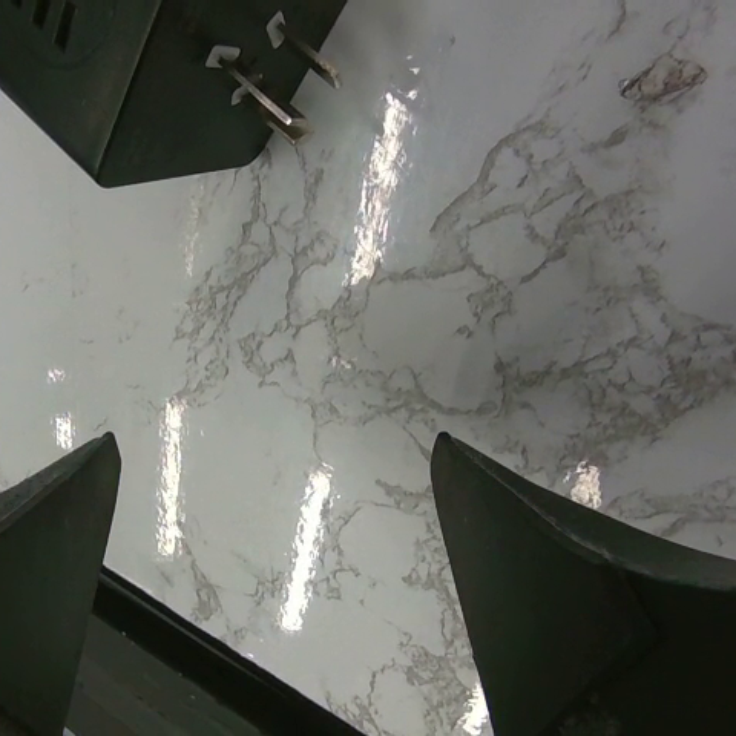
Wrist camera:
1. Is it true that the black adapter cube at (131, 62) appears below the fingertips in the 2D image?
no
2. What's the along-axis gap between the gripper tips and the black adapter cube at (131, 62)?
25 millimetres
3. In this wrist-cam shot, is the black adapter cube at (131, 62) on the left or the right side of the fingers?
left
